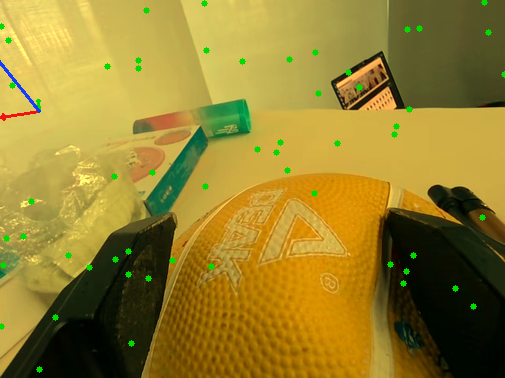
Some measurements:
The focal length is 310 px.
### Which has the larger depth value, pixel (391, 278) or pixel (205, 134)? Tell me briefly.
Pixel (205, 134).

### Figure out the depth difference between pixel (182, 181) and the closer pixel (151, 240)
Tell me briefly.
My estimate is 372 mm.

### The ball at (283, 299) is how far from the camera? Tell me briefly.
It's 70 mm away.

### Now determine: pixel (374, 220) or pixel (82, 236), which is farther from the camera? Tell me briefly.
pixel (82, 236)

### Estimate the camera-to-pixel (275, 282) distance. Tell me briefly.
Close to 73 mm.

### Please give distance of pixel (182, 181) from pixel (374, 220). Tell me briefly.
That's roughly 384 mm.

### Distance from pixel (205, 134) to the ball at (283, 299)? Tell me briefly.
I'd say 509 mm.

